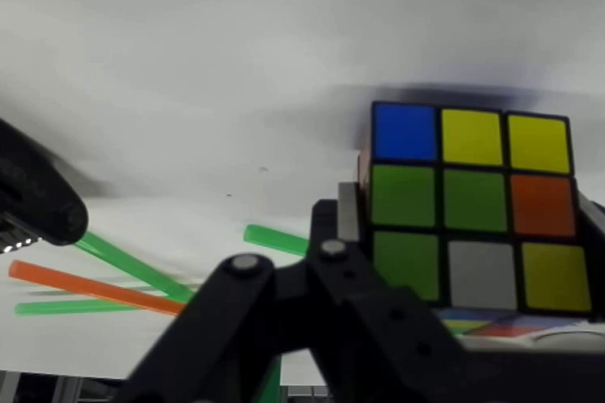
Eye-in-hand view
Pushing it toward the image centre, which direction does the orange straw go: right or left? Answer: Right
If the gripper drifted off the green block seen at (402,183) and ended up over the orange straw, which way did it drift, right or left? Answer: Left
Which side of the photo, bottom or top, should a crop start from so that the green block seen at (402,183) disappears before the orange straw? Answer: Top
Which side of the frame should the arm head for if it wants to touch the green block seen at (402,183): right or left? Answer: Right
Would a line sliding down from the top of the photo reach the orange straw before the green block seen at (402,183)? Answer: No
